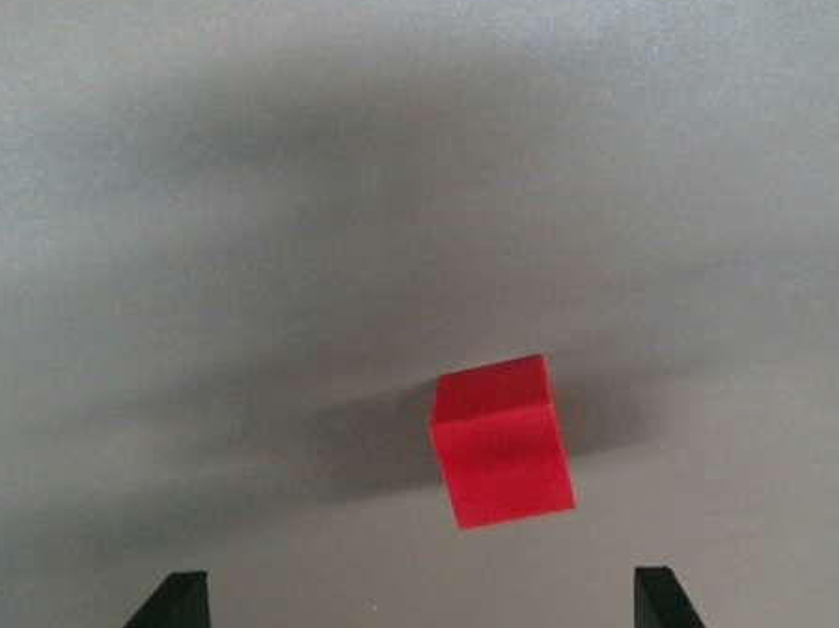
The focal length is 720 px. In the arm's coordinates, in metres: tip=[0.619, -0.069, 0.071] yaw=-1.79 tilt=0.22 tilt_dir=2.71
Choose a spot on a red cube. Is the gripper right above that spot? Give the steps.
Red cube: at (496, 436)
Where the gripper would land: (438, 472)
Gap right in the image: about 0.017 m
Gap up in the image: about 0.011 m
Image right, in the arm's axes = (cos(yaw), sin(yaw)) = (cos(-1.79), sin(-1.79)) = (-0.217, -0.976)
Image up, in the arm's axes = (-sin(yaw), cos(yaw)) = (0.976, -0.217)
Move = gap right * image right + gap up * image up = 0.017 * (-0.217, -0.976) + 0.011 * (0.976, -0.217) = (0.007, -0.019) m
Goal = tip + move = (0.619, -0.069) + (0.007, -0.019) = (0.626, -0.088) m
Distance to move = sqrt(0.007^2 + (-0.019)^2) = 0.02025 m
Lined up (within 0.02 m)? 0.02025 >= 0.02, so no
